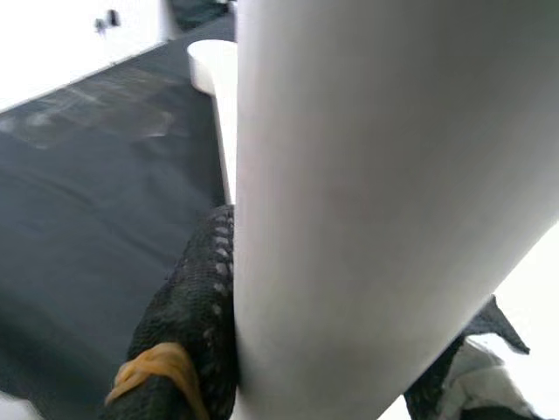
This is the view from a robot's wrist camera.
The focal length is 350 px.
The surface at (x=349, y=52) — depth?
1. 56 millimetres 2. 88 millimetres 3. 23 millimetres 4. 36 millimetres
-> 4
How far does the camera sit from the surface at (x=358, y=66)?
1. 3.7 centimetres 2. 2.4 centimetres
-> 1
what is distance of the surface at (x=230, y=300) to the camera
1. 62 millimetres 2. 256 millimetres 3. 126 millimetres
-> 1
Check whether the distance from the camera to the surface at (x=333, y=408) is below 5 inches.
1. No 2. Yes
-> 2
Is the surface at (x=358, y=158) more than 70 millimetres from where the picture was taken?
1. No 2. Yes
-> 1
